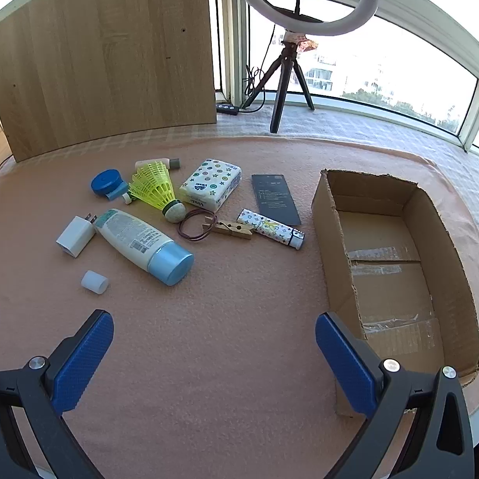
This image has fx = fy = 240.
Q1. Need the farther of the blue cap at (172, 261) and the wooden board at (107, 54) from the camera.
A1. The wooden board

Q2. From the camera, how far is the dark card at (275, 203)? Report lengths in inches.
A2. ~12.1 in

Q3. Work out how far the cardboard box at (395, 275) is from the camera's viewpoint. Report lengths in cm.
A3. ~22.8 cm

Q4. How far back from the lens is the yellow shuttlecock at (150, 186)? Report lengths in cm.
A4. ~28.3 cm

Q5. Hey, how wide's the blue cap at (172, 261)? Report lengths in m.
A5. ~0.037 m

